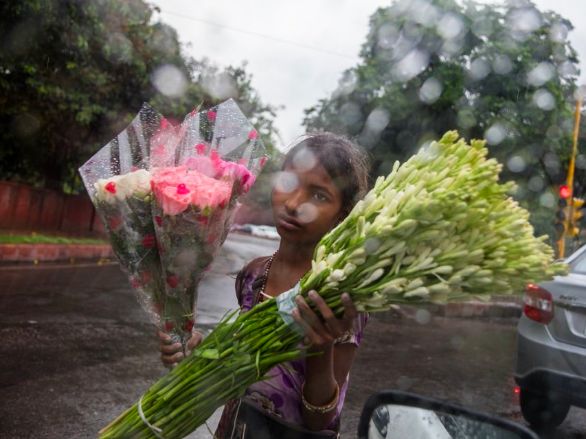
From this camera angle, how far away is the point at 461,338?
8.57 m

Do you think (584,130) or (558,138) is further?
(584,130)

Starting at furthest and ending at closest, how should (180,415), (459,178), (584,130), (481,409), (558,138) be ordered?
(584,130)
(558,138)
(481,409)
(180,415)
(459,178)

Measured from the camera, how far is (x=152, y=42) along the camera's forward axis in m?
15.7

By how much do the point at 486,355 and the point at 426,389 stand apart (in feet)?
7.44

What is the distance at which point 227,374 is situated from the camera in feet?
4.50

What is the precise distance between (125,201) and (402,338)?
690 cm

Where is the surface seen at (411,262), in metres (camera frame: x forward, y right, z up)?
(1.20, 0.25, -0.09)

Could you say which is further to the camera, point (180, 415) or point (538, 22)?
point (538, 22)

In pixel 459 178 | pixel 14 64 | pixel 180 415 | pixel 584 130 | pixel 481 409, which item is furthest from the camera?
pixel 584 130

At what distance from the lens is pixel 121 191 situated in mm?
1658

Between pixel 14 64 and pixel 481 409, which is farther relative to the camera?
pixel 14 64

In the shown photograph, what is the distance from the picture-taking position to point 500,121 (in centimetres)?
1646

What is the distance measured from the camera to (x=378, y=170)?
18141 mm

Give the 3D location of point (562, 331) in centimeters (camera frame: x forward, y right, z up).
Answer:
(437, 207, -86)

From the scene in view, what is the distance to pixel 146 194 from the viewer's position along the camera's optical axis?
165cm

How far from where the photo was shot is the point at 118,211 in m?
1.69

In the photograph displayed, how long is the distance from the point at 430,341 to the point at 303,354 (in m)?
6.96

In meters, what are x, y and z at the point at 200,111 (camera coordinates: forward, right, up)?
(1.82, -0.29, 0.34)

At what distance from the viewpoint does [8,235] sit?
40.6 feet

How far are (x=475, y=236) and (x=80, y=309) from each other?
6.73m

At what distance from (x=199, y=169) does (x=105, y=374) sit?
144 inches

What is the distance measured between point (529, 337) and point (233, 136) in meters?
3.69
